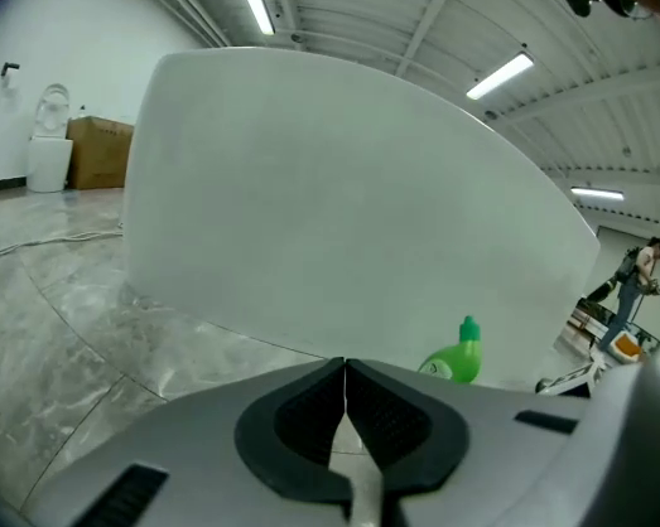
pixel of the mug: mug not visible
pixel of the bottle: (454, 357)
